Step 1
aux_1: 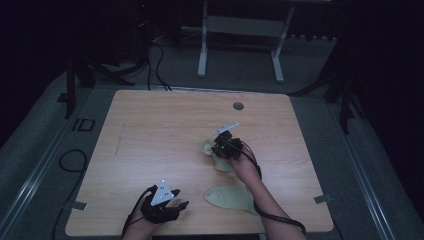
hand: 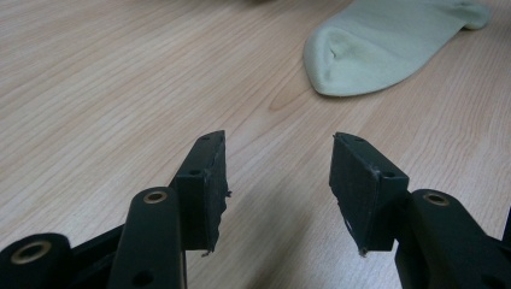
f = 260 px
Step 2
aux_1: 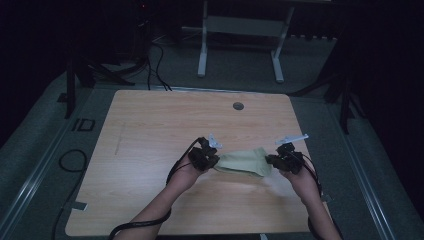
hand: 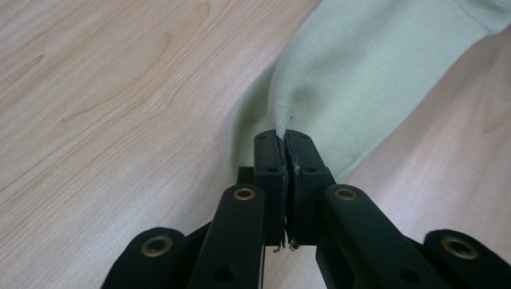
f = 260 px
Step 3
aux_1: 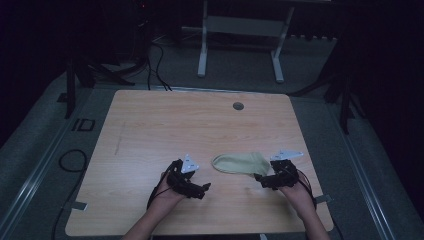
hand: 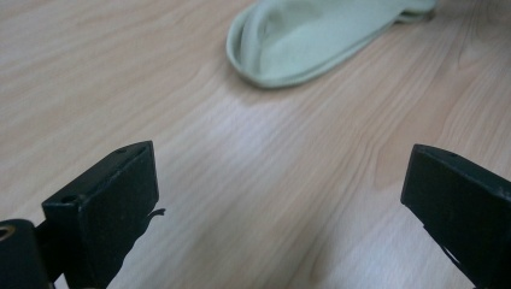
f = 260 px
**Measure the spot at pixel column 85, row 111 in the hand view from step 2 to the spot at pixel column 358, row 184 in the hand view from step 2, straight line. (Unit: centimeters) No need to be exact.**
19 cm

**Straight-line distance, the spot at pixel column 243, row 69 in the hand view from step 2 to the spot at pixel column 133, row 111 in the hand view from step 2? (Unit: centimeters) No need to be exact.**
8 cm

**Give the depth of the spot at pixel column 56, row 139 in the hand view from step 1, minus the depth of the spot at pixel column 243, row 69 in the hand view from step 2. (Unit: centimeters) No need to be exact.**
-6 cm

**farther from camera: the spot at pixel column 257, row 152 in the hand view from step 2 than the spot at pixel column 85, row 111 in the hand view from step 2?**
nope

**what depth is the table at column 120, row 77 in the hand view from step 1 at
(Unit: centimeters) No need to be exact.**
16 cm

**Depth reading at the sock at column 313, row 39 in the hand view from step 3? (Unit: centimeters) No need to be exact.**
19 cm

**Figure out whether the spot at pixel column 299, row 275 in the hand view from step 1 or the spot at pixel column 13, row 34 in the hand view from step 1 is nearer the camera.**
the spot at pixel column 299, row 275 in the hand view from step 1

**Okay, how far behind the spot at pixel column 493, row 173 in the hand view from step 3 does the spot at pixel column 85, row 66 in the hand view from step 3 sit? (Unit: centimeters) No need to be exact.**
10 cm

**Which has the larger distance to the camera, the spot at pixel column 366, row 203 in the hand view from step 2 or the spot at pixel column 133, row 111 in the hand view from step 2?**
the spot at pixel column 133, row 111 in the hand view from step 2

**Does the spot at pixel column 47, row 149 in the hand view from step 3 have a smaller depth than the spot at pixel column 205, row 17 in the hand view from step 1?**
yep

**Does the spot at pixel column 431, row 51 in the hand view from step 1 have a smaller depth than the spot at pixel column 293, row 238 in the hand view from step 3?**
nope

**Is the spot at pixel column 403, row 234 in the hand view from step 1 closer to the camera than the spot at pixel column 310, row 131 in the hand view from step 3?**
yep

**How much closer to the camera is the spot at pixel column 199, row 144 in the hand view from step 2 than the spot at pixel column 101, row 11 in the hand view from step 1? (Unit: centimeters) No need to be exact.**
3 cm

